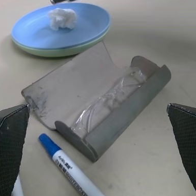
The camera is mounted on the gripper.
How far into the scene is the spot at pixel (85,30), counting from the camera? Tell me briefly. Depth: 0.399 meters.
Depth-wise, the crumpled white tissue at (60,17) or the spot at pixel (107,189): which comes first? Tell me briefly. That would be the spot at pixel (107,189).
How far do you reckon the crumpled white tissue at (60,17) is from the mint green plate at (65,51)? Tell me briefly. It's about 0.101 meters.
